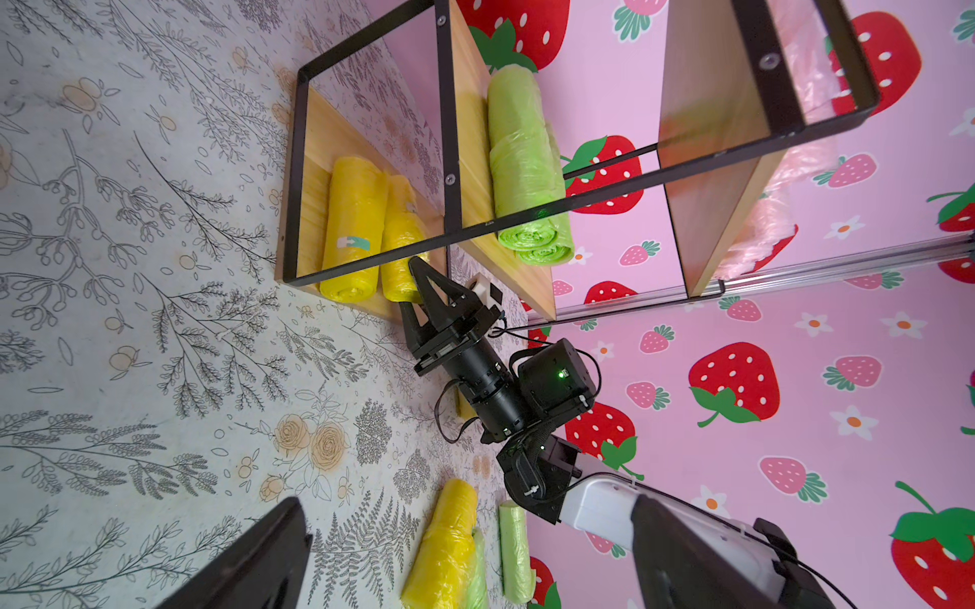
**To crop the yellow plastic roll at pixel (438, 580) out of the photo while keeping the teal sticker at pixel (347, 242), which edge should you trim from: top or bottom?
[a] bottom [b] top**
[a] bottom

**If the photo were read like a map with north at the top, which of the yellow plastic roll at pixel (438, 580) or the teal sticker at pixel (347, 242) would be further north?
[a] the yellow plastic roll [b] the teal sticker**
[b] the teal sticker

